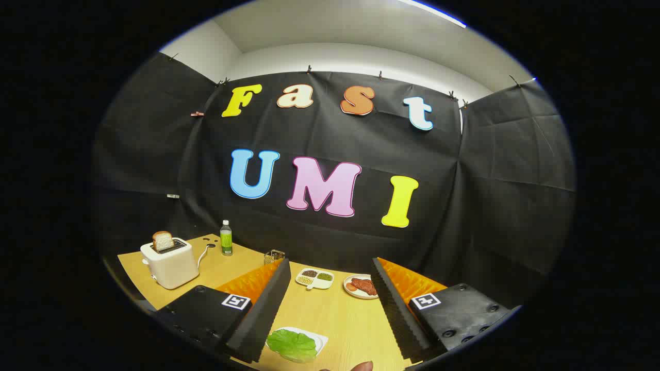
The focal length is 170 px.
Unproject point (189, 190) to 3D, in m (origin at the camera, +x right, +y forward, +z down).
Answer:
(-1.064, 0.896, -0.011)

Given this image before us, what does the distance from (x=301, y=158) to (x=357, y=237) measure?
548 millimetres

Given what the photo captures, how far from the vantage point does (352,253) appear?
2.730ft

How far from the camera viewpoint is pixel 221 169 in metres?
0.898

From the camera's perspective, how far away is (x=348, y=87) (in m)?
0.833

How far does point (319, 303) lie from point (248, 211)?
68.2 cm

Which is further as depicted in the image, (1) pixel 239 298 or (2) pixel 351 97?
(2) pixel 351 97

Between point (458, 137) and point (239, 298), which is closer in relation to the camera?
point (239, 298)

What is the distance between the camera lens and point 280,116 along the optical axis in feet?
2.853

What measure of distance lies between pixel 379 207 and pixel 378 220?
0.258 ft

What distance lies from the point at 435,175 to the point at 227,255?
120.4cm

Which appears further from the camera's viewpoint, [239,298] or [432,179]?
[432,179]

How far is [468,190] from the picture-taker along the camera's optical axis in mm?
724

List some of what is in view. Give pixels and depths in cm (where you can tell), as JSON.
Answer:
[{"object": "toaster", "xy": [169, 264]}, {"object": "divided dish", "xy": [315, 279], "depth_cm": 64.1}, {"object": "tray", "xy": [320, 339]}, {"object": "bread slice", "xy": [163, 240]}, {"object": "plate", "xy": [361, 287], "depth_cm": 59.1}, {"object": "bottle", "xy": [226, 238], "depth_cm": 68.9}]

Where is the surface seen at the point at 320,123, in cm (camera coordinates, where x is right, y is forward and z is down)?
(-7.8, 84.8, -42.6)

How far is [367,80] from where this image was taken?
82.5 cm

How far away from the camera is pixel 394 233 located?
2.688ft

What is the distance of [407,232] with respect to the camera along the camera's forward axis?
2.672 ft
